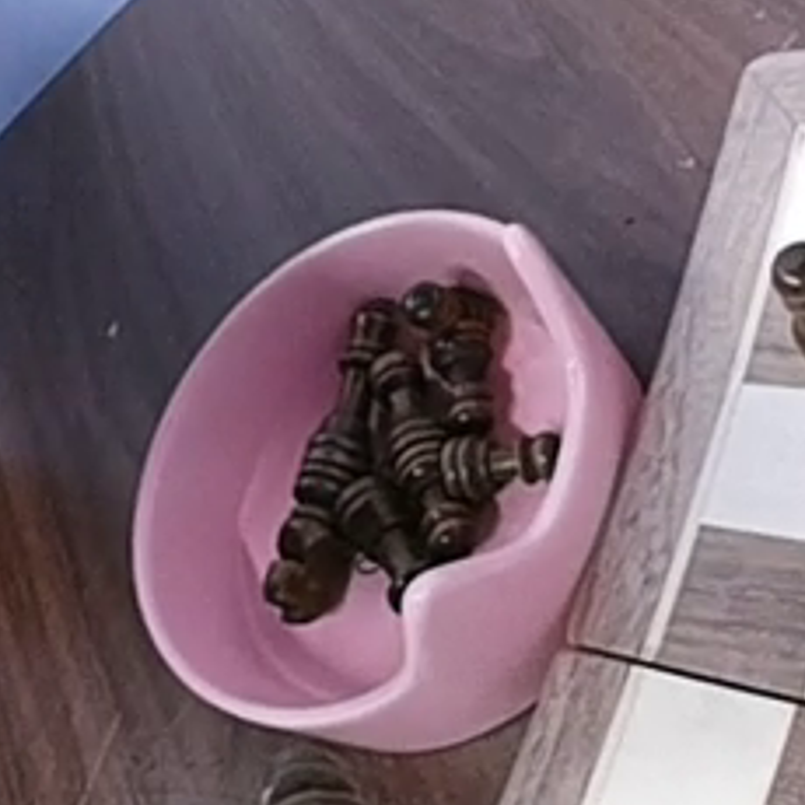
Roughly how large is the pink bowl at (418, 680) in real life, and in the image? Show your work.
Real span ≈ 12.3 cm
Edge pixels: (294, 731), (465, 216)
Span in pixels = √((465 - 294)² + (731 - 216)²) = 543 px
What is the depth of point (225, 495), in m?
0.314
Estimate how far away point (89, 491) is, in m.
0.385
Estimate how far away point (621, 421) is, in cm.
24.0
